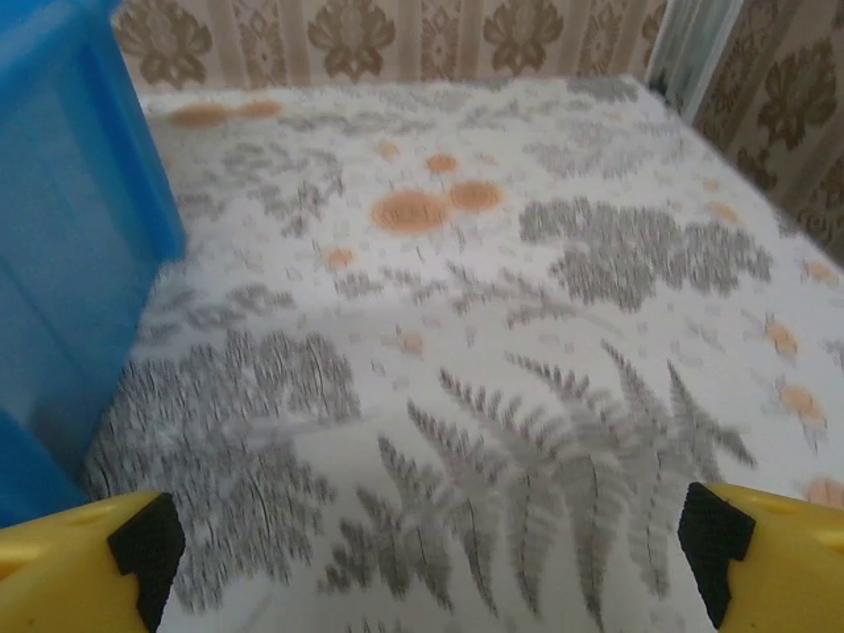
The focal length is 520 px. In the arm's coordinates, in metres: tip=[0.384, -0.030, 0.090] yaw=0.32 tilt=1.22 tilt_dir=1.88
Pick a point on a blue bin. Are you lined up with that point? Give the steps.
Blue bin: at (89, 218)
Spot straight below the gripper: (424, 625)
Error right in the picture: about -0.121 m
Error up in the picture: about 0.115 m
Picture right, in the arm's axes = (cos(yaw), sin(yaw)) = (cos(0.32), sin(0.32)) = (0.949, 0.315)
Picture up, in the arm's axes = (-sin(yaw), cos(yaw)) = (-0.315, 0.949)
Move = error right * picture right + error up * picture up = -0.121 * (0.949, 0.315) + 0.115 * (-0.315, 0.949) = (-0.151, 0.071) m
New position = tip + move = (0.384, -0.030) + (-0.151, 0.071) = (0.233, 0.041) m
Length of the move = sqrt((-0.151)^2 + 0.071^2) = 0.167 m
Lined up (within 0.02 m)? 0.167 >= 0.02, so no
